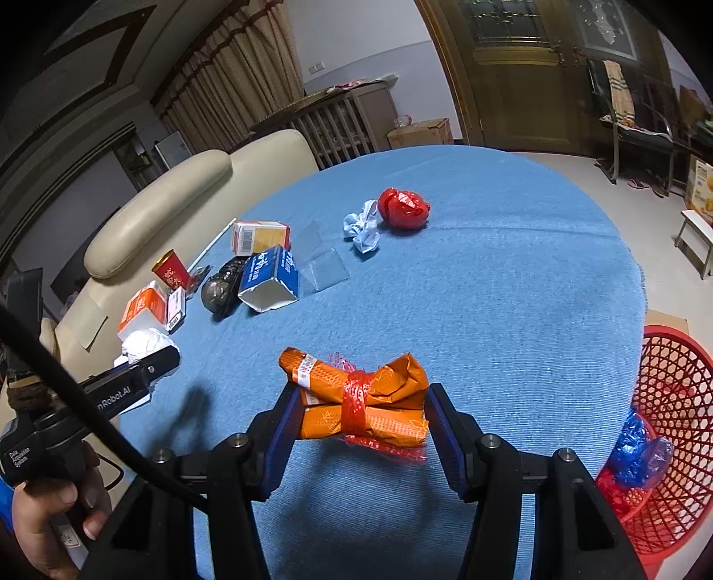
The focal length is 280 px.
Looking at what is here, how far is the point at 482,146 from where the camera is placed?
6.483ft

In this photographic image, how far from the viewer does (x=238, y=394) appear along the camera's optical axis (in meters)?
0.246

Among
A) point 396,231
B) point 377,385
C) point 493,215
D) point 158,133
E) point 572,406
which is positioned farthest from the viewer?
point 158,133

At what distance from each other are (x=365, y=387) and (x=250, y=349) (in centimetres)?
21.9

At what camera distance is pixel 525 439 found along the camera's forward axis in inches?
5.23

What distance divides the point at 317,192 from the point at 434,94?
2161 millimetres

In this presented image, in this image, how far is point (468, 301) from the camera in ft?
0.732

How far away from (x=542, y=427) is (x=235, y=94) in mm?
3865

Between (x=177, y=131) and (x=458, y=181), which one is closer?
(x=458, y=181)

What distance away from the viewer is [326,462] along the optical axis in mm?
172

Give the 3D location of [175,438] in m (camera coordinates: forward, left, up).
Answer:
(0.232, 0.207, -0.139)

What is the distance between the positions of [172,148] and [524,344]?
190.57 inches

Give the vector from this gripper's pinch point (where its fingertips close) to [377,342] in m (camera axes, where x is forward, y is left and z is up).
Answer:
(0.100, -0.013, 0.013)

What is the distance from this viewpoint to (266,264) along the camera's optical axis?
320 millimetres

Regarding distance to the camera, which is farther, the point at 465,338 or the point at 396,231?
the point at 396,231

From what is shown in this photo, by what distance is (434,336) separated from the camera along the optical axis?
213 millimetres

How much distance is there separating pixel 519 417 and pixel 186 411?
0.324 meters

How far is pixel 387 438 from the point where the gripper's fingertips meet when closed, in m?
0.035

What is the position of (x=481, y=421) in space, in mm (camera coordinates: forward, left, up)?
(153, -77, -68)

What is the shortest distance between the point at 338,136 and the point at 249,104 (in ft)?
5.522

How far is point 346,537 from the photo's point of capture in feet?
0.427

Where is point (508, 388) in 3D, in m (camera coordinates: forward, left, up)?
(0.160, -0.099, -0.049)

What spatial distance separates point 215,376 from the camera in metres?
0.276

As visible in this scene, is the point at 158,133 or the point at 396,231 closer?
the point at 396,231

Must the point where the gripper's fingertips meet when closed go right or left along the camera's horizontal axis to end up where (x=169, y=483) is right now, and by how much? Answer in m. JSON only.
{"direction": "left", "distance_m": 0.050}

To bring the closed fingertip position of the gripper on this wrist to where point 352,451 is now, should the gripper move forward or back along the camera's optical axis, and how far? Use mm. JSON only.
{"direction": "forward", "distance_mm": 43}

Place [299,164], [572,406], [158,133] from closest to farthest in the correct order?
1. [572,406]
2. [299,164]
3. [158,133]
